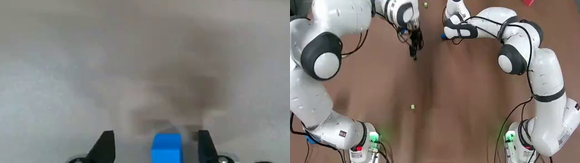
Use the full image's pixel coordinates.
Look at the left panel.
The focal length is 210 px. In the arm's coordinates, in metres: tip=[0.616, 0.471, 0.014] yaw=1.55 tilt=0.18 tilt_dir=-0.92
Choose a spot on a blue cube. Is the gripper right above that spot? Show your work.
Blue cube: pixel (167, 157)
Spot straight below the gripper: (158, 136)
Error right in the picture ≈ 0.010 m
Error up in the picture ≈ -0.003 m
Picture right, in the arm's axes = (cos(yaw), sin(yaw)) = (cos(1.55), sin(1.55)) = (0.021, 1.000)
Picture up, in the arm's axes = (-sin(yaw), cos(yaw)) = (-1.000, 0.021)
Move = error right * picture right + error up * picture up = 0.010 * (0.021, 1.000) + (-0.003) * (-1.000, 0.021) = (0.003, 0.010) m
Goal = tip + move = (0.616, 0.471) + (0.003, 0.010) = (0.619, 0.481) m
Length of the move = sqrt(0.003^2 + 0.010^2) = 0.010 m
Lined up (within 0.02 m)? 0.010 < 0.02, so yes
